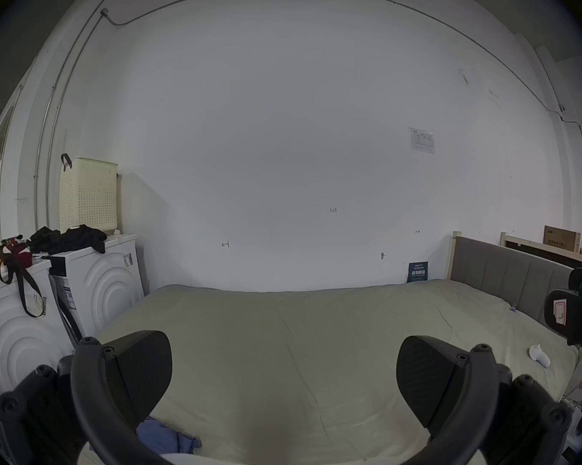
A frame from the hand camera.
Q1. Is point [174, 325] nearer to the camera than point [369, 156], or the other way round?
A. point [369, 156]
B. point [174, 325]
A1. B

Q2. How far is point [362, 118] from me, looking through this camera?
A. 213.2 cm
B. 110.8 cm
A2. B

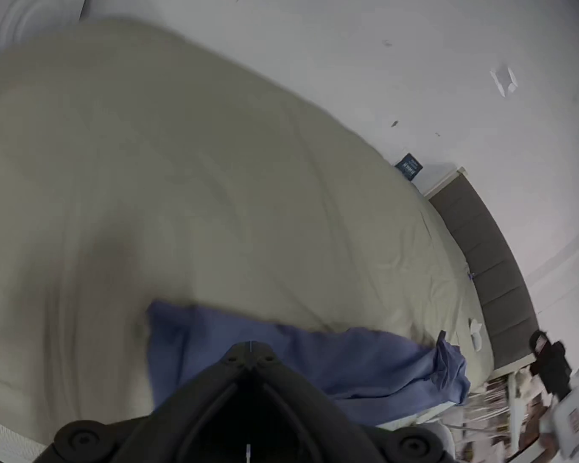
Q3. Is point [274, 333] nearer to the camera than point [256, 363], or the other way round?
A. point [274, 333]
B. point [256, 363]
A3. B

Q4. How far is point [317, 285] from me, looking through this camera?
A. 15.4 cm
B. 7.7 cm
C. 30.7 cm
D. 61.5 cm
A4. C

